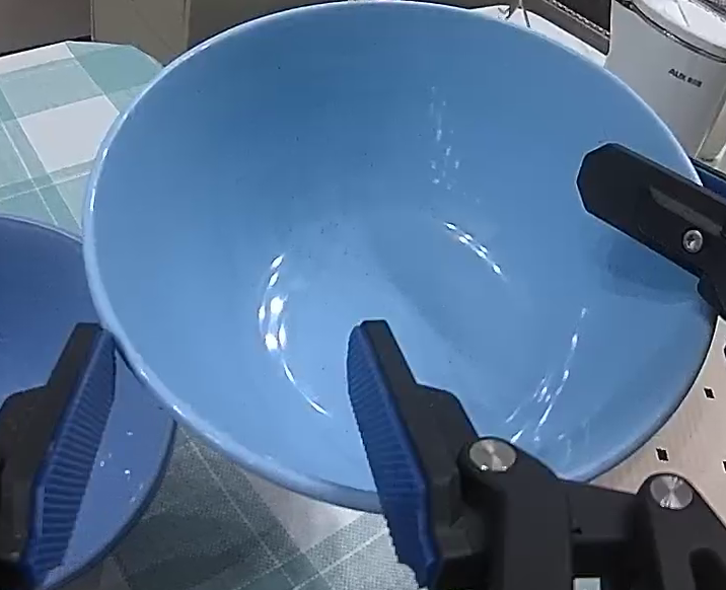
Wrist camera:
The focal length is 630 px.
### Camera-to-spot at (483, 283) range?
21.4 centimeters

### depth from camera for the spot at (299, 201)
21.1 centimeters

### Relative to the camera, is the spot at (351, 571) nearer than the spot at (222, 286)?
No

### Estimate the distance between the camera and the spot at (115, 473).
19.1 centimeters

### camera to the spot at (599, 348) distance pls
17.1 centimeters

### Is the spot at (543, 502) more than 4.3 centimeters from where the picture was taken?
Yes

